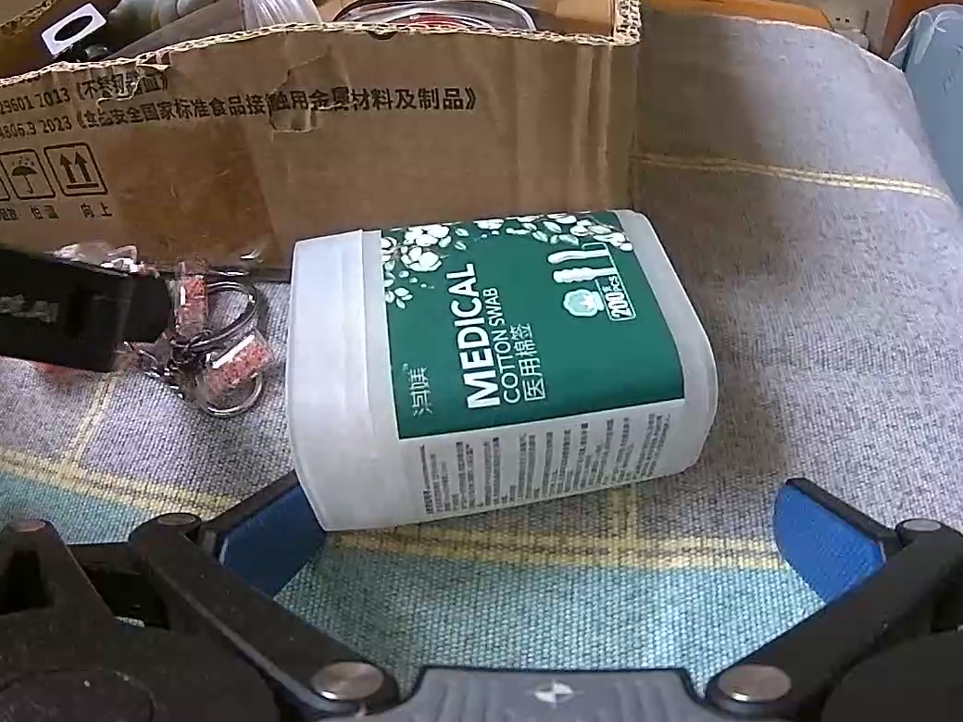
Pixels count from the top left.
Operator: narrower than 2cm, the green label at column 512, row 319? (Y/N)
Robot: N
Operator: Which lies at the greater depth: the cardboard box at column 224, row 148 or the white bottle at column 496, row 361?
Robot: the cardboard box
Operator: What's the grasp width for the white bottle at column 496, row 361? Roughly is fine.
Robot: ~8cm
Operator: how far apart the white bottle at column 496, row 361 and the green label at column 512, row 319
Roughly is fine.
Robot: ~1cm
